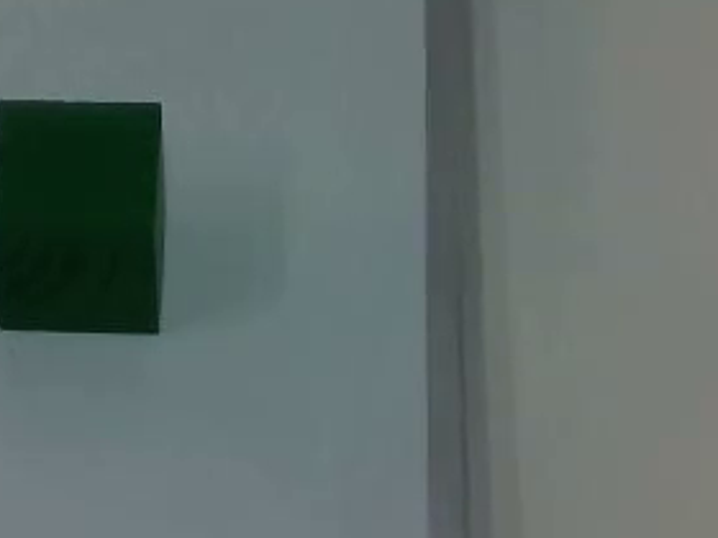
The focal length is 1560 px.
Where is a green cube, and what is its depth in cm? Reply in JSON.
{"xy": [73, 193], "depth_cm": 43.4}
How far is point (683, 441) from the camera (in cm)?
44.0
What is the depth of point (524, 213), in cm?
49.5
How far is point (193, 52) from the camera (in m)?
0.544
